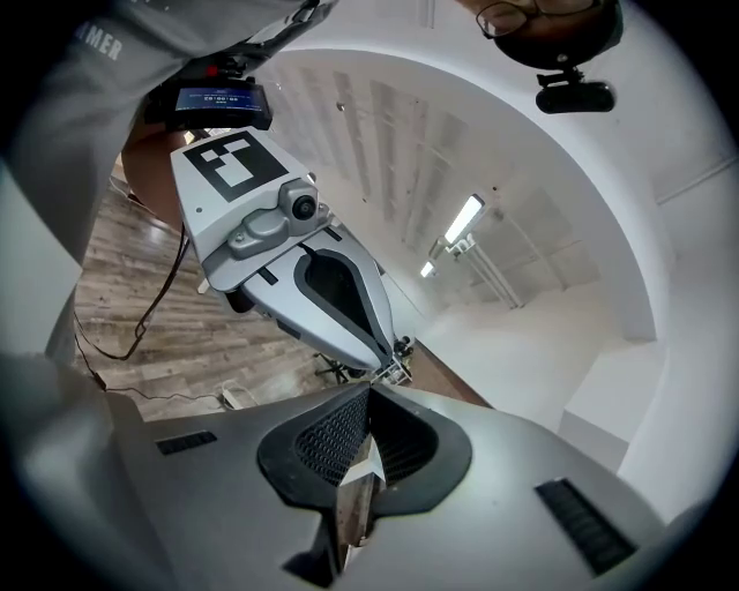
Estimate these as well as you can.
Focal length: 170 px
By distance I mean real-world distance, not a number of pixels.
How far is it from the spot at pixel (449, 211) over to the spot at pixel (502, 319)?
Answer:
Somewhere around 2.06 m.
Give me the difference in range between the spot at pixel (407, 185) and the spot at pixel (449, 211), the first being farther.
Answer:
By about 0.44 m.
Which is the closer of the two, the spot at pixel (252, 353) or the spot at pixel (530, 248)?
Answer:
Should be the spot at pixel (252, 353).
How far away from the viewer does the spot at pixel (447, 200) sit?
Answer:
That's 2.68 m.
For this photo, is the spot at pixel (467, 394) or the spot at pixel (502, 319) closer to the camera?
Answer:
It looks like the spot at pixel (467, 394) is nearer.
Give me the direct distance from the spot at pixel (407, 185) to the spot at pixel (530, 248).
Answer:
They're about 2.70 m apart.
